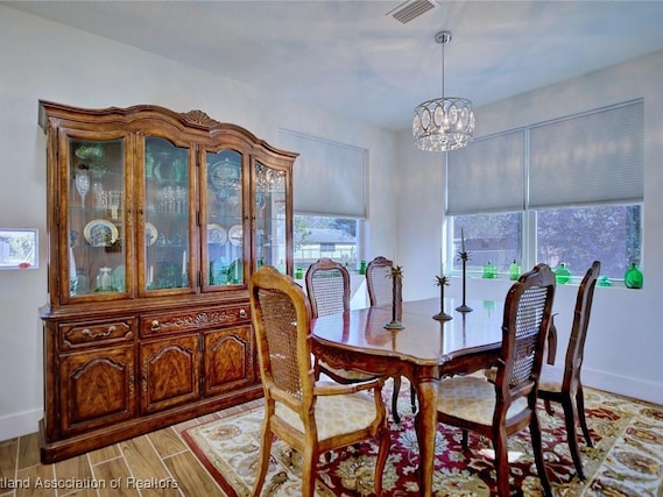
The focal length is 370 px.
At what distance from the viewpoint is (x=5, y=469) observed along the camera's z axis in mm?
2099

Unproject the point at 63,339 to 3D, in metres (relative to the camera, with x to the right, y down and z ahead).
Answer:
(-1.58, 0.54, 2.23)

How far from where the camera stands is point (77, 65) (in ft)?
8.76

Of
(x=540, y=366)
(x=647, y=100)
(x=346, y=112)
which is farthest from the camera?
(x=346, y=112)

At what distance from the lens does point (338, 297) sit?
2.89 meters

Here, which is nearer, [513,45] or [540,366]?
[540,366]

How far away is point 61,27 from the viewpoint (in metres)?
2.59

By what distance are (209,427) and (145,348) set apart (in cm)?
69

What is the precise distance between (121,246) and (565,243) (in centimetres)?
376

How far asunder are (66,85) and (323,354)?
257 centimetres

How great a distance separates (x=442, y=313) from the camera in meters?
2.28

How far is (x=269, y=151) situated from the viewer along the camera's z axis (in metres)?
3.24

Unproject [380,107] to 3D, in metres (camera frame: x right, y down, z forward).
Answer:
(0.54, -1.54, 4.07)

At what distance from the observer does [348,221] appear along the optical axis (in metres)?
4.55

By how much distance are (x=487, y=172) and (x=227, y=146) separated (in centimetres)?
270

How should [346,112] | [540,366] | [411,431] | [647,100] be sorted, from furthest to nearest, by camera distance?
[346,112], [647,100], [411,431], [540,366]

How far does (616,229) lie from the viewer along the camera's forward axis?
320 cm

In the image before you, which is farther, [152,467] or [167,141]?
[167,141]

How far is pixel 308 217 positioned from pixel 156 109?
6.23 ft

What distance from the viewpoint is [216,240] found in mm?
2991

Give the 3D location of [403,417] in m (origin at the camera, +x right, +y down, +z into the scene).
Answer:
(0.52, 1.22, 2.69)

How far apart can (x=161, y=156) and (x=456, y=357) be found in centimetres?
237

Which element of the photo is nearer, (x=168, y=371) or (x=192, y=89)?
(x=168, y=371)
